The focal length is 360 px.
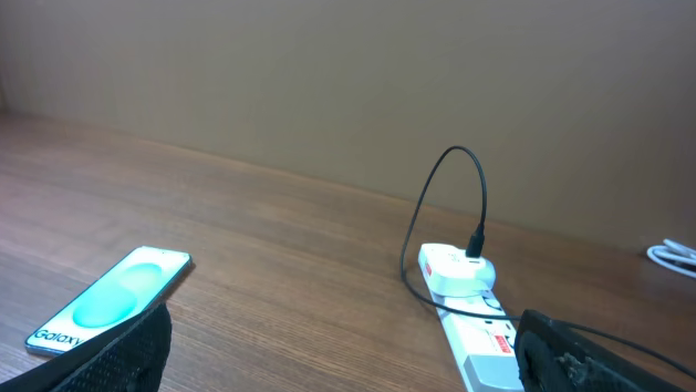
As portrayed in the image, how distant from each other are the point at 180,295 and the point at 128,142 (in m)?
0.51

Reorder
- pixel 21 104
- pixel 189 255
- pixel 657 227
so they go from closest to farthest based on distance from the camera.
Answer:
1. pixel 189 255
2. pixel 657 227
3. pixel 21 104

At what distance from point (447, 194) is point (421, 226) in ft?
0.33

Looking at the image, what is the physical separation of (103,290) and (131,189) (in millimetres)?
247

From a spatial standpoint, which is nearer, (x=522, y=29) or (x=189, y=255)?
(x=189, y=255)

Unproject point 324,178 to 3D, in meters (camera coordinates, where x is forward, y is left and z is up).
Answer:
(0.669, 0.044, 0.032)

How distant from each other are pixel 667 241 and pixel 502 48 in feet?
1.27

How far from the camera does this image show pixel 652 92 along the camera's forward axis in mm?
482

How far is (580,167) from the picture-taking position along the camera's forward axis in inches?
21.30

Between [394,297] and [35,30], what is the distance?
897 mm

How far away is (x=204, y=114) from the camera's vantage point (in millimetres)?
691

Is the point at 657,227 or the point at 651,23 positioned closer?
the point at 651,23

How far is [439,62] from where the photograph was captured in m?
0.54

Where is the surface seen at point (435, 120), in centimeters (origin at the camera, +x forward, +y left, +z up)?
(57.4, -13.9, 12.1)

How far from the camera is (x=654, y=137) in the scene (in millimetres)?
501

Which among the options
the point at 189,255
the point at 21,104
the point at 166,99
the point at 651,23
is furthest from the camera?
the point at 21,104

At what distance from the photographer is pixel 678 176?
0.51 metres

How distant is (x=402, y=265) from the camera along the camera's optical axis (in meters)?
0.45

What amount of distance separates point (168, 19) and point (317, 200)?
42.9 centimetres

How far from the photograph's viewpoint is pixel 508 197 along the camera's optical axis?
58.8cm

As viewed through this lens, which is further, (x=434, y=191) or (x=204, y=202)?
(x=434, y=191)

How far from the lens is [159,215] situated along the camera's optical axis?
1.603 feet

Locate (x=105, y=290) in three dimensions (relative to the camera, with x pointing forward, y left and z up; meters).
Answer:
(0.337, 0.231, -0.090)
